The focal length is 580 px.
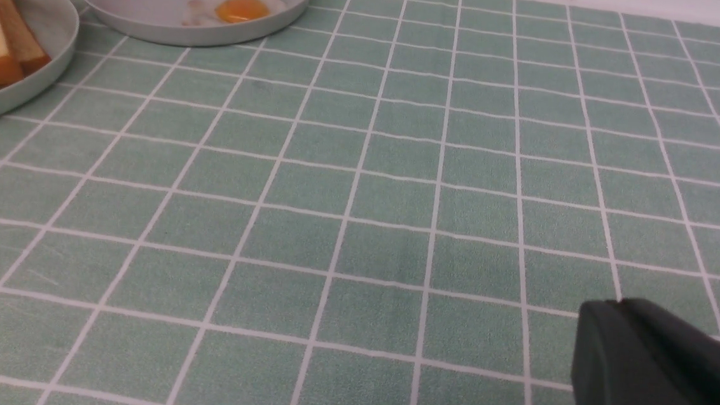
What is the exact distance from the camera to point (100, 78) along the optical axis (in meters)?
0.403

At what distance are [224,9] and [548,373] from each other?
1.194 ft

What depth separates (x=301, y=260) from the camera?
294mm

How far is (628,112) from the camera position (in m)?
0.407

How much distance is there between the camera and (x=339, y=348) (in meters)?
0.258

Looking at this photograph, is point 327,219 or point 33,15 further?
point 33,15

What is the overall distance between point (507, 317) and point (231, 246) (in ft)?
0.469

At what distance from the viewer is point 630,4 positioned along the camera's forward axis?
52.6cm

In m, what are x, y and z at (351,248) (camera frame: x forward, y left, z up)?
(0.301, 0.004, -0.024)

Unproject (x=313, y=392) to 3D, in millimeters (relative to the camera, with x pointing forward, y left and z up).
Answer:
(242, 19, -79)

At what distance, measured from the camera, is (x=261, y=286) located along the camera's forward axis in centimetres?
28.1

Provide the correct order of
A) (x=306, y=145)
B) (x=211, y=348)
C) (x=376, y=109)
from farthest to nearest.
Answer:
(x=376, y=109) > (x=306, y=145) > (x=211, y=348)

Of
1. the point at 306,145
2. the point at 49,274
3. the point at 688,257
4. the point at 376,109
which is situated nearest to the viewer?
the point at 49,274

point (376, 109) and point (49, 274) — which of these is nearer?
point (49, 274)

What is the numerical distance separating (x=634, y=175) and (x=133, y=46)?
36.0 cm

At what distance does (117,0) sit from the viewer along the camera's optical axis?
1.563 feet

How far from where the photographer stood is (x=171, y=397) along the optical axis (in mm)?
239

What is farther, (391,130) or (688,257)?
(391,130)

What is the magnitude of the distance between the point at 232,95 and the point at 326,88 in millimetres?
65

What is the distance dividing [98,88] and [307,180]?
0.166 metres

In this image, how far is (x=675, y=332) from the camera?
0.302ft

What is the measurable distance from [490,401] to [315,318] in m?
0.086

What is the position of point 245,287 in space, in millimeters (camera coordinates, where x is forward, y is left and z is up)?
(280, 55, -41)
